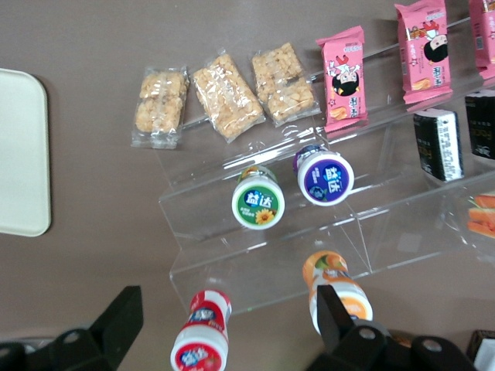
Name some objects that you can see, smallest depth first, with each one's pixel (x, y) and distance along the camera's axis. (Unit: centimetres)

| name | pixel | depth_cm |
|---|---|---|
| red and white bottle | [202, 344] | 28.1 |
| white jar with purple lid | [324, 177] | 29.8 |
| white jar with green lid | [258, 200] | 30.7 |
| orange and white bottle | [322, 267] | 31.5 |
| pink snack package | [422, 25] | 35.2 |
| pink snack package | [342, 52] | 36.4 |
| white tray | [25, 192] | 49.0 |

